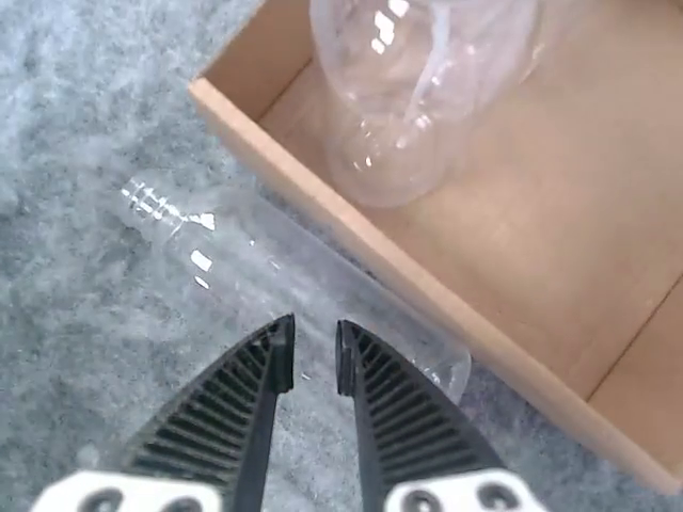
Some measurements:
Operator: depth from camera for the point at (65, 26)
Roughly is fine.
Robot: About 20cm.
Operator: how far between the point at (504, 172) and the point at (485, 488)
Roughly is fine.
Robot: I'd say 15cm.
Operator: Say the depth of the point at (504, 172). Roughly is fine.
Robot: Around 20cm.
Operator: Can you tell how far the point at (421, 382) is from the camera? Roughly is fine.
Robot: About 11cm from the camera.
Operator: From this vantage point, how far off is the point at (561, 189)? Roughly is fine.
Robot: About 20cm.
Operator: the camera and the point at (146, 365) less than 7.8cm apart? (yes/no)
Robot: no
